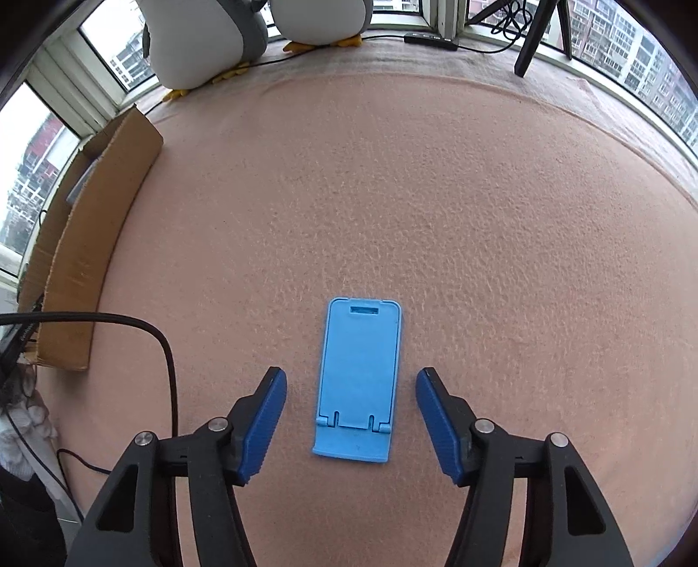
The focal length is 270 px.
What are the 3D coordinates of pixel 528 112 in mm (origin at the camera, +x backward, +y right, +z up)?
(-161, 166, 177)

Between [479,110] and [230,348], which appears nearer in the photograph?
[230,348]

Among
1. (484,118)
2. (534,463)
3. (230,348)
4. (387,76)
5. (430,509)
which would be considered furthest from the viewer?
(387,76)

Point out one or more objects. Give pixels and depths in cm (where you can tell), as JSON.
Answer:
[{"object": "light blue phone stand", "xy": [358, 384], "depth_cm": 12.3}, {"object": "tripod leg", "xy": [528, 48]}, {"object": "black cable", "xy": [170, 362]}]

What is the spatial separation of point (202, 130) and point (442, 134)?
22.8 centimetres

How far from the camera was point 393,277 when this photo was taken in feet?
0.453

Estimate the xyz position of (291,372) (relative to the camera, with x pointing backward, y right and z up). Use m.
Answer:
(-0.132, -0.030, -0.036)

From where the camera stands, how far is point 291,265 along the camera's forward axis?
0.482 ft

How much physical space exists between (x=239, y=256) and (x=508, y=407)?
6.86 inches

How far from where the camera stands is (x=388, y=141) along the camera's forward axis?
163mm

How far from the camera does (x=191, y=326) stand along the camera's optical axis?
0.481 feet

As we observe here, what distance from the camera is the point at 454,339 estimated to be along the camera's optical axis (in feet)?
0.413

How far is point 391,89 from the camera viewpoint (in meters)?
0.182

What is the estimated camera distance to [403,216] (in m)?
0.146

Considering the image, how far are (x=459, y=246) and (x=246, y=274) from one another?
0.123 meters

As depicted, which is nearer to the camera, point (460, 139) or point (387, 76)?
point (460, 139)

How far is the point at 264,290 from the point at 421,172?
0.120 m

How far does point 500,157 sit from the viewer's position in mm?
150
